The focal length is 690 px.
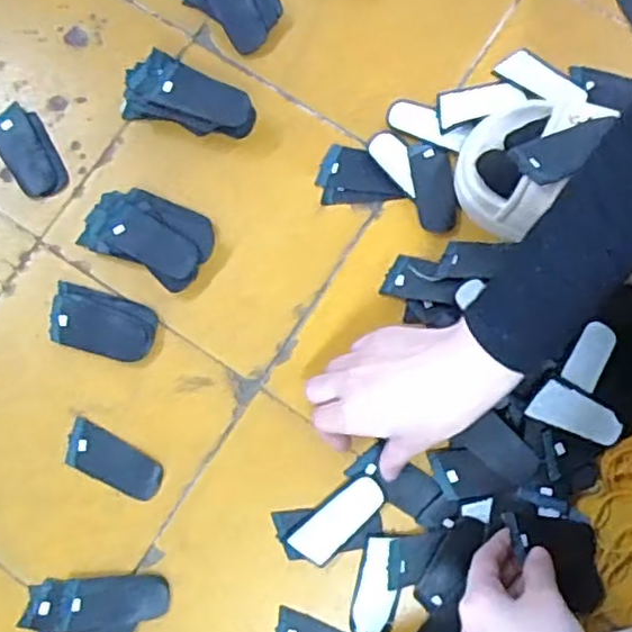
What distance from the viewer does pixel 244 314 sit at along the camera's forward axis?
506mm

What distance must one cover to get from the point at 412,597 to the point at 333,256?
0.248 m

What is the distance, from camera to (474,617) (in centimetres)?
39.2

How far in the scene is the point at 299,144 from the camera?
0.526 metres

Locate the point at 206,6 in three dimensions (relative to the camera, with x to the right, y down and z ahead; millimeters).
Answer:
(-87, -245, 542)

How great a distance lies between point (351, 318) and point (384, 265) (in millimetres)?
47

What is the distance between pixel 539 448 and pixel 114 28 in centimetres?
45.2

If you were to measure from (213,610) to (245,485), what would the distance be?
0.279 ft

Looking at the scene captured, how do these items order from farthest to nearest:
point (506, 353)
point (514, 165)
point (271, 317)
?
point (271, 317)
point (514, 165)
point (506, 353)

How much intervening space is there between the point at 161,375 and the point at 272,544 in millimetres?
143

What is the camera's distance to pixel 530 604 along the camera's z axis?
38.4 centimetres

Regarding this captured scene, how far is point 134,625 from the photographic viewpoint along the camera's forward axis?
47.2 cm

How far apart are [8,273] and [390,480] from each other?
0.316 meters

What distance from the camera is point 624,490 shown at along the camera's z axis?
0.484 m

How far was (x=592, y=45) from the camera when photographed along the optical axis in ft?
1.768

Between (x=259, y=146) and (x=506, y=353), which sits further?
(x=259, y=146)

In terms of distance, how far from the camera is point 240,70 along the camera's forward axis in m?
0.535

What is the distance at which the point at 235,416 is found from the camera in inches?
19.58

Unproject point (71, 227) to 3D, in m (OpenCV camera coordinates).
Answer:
(-0.184, -0.066, 0.519)

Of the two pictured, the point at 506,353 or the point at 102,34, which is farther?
the point at 102,34

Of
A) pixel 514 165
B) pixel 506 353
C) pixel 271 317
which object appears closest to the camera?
pixel 506 353

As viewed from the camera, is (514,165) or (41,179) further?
(41,179)

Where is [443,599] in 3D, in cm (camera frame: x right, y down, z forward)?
(8.8, 19.5, 47.6)
